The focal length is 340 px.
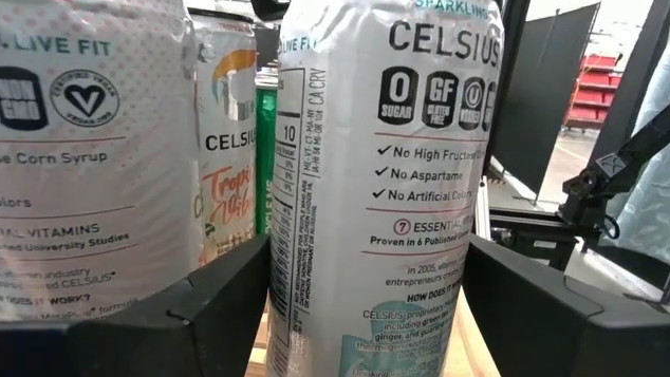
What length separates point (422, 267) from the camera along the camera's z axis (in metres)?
0.08

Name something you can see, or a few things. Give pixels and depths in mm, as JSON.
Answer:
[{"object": "white can", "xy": [382, 177], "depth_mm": 73}]

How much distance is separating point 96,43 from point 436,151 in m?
0.07

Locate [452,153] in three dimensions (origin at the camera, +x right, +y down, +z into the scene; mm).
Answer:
(26, -8, 75)

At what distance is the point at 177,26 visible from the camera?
8.0 centimetres

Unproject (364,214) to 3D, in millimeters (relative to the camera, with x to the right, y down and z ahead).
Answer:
(6, 6, 75)

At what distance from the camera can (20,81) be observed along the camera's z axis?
0.211 feet

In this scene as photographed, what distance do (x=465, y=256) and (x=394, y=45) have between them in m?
0.06

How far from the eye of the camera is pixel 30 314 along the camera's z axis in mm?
80

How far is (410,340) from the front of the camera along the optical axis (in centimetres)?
8.4

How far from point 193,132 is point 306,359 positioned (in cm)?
6.7

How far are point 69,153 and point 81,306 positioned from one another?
39mm

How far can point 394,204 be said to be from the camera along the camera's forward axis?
75 mm

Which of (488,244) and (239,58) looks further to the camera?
(239,58)

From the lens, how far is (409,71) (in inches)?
2.68

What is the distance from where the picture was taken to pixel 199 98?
0.16 metres

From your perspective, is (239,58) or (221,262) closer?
(221,262)
